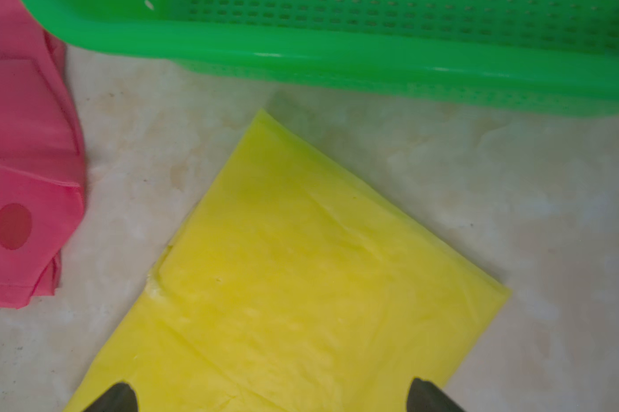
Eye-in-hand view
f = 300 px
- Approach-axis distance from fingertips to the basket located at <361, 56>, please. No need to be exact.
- 69mm
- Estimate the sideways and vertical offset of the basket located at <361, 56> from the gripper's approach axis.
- right: 34mm; up: 87mm
